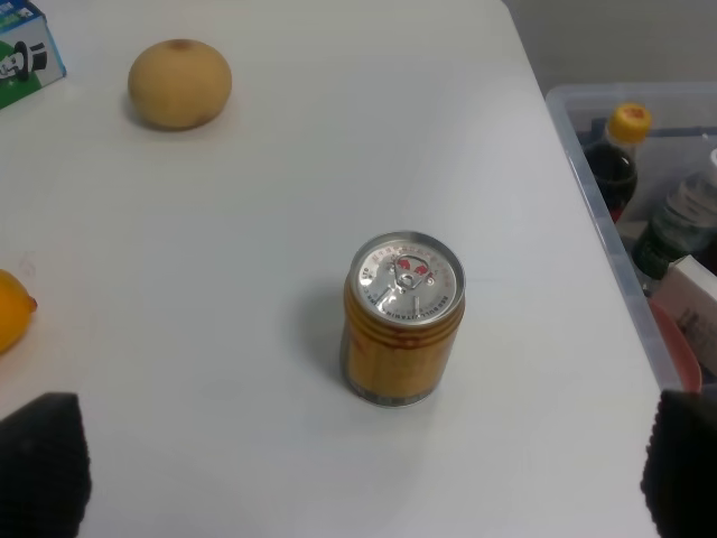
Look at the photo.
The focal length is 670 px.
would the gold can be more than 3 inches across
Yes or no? No.
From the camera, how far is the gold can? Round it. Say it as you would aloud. Thirteen inches.
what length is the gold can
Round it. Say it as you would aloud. Four inches.
